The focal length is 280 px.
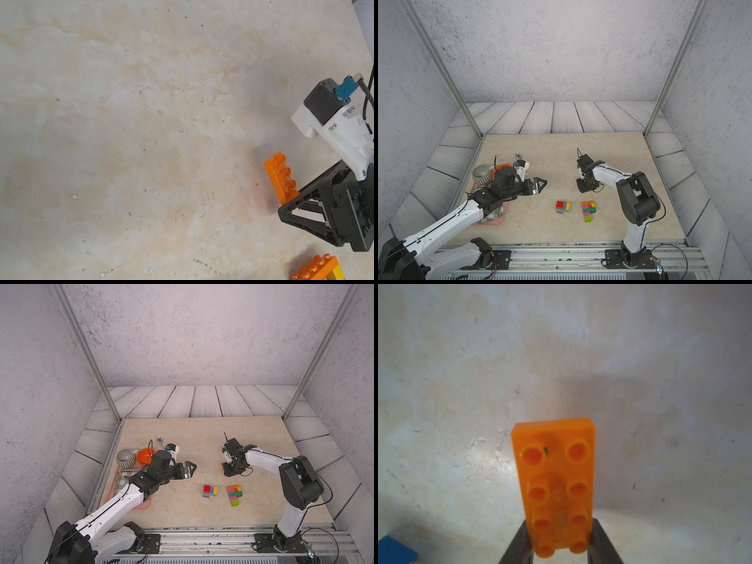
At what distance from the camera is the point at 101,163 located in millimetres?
263

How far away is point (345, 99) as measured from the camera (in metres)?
0.240

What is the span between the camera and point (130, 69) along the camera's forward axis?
1.035 feet

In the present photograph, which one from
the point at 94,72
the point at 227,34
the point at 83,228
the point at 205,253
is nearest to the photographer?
the point at 83,228

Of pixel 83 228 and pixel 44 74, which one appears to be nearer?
pixel 83 228

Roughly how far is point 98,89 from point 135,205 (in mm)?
110

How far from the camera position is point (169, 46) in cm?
35.2

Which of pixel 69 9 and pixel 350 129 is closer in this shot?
pixel 350 129

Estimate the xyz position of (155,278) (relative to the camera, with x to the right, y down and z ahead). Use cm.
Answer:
(-2.6, 11.6, 24.3)

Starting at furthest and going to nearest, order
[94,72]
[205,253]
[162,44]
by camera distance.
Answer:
[162,44]
[94,72]
[205,253]

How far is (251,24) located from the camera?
0.448m

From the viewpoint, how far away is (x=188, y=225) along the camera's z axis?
0.904 ft

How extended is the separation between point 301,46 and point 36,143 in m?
0.439

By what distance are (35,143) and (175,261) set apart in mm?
148

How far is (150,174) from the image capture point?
0.914 ft

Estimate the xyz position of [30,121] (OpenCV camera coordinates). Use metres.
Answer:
(-0.122, -0.011, 0.252)

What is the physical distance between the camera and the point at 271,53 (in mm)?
448

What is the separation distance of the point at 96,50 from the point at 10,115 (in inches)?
3.89

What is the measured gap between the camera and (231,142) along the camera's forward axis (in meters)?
0.342

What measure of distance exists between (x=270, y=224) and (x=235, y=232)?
5.5 centimetres

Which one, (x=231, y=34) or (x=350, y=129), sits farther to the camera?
(x=231, y=34)

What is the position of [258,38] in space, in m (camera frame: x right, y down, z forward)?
(0.113, -0.142, 0.443)

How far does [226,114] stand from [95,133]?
158 millimetres
